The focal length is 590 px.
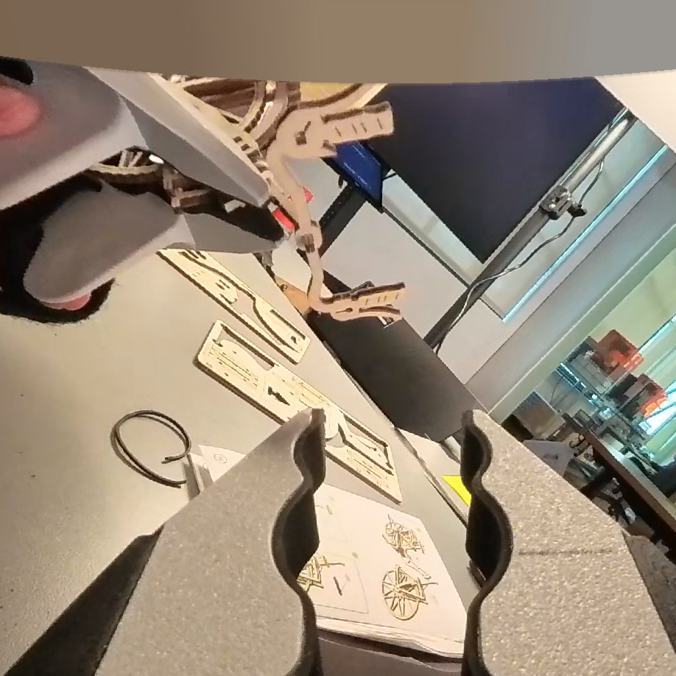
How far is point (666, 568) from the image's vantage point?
0.078 m

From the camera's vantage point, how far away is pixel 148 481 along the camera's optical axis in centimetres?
24.1

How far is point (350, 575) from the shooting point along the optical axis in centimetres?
26.3

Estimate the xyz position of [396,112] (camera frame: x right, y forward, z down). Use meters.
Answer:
(0.197, 1.958, -0.632)

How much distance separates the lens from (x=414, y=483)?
45.8cm

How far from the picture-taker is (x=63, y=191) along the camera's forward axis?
0.688ft

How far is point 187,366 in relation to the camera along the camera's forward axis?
1.173ft

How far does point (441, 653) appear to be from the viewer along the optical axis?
266 mm

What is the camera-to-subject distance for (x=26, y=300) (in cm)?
20.5

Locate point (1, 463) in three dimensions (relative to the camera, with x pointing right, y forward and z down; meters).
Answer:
(-0.108, 0.200, 0.044)

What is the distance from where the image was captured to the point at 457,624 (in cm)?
29.6
